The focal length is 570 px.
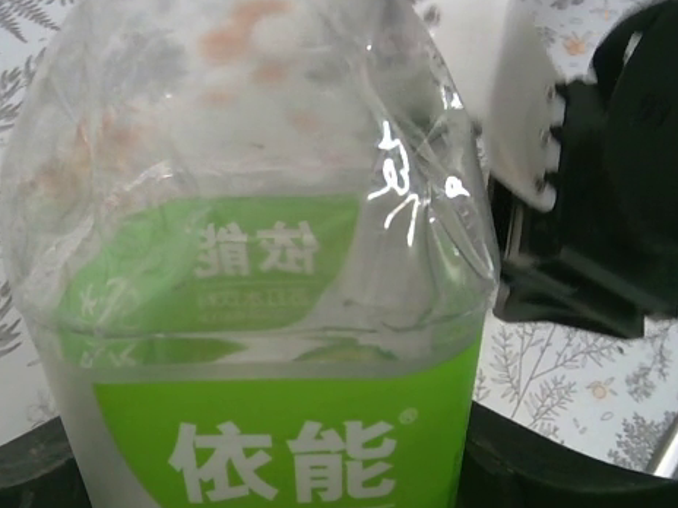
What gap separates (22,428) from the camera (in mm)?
287

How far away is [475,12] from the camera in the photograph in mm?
194

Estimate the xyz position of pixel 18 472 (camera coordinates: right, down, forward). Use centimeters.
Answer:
(-4.2, 2.8, 6.9)

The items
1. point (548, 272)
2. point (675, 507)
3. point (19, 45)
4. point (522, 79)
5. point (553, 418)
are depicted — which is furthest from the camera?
point (19, 45)

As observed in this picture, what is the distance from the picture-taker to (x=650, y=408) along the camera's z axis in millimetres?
351

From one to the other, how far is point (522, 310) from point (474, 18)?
15.1 cm

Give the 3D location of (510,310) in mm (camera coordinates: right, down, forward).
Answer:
(86, 29, 296)

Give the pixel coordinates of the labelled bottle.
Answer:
[262, 307]

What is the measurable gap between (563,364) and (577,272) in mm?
147

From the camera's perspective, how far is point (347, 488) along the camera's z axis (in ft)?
0.193

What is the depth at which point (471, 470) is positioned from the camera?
0.240ft

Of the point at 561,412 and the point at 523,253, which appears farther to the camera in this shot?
the point at 561,412

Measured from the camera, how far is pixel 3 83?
1.159 ft

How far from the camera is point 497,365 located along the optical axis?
0.343 metres

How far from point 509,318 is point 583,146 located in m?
0.122

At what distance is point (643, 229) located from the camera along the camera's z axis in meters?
0.141

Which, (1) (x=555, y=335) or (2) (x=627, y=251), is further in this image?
(1) (x=555, y=335)

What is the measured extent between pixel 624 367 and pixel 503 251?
0.645 ft
